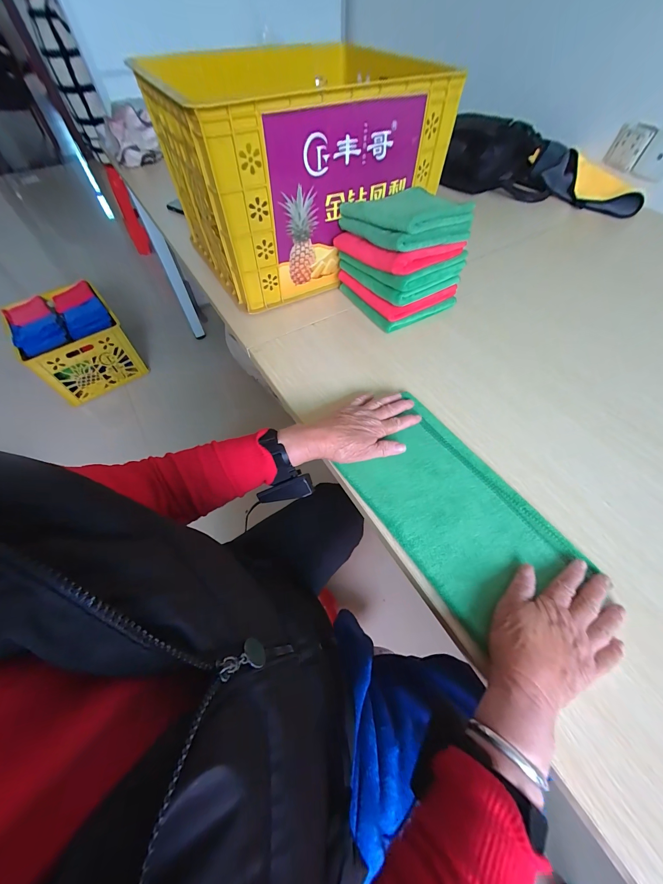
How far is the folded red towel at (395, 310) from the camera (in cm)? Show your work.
Edges: (337, 276), (456, 291)
Real size: about 23.3 cm
Apparent size = sqrt((456 - 337)^2 + (291 - 276)^2) = 120 px
Focal length: about 300 px
Distance = focal length * real size / apparent size = 300 * 23.3 / 120 = 58.2 cm
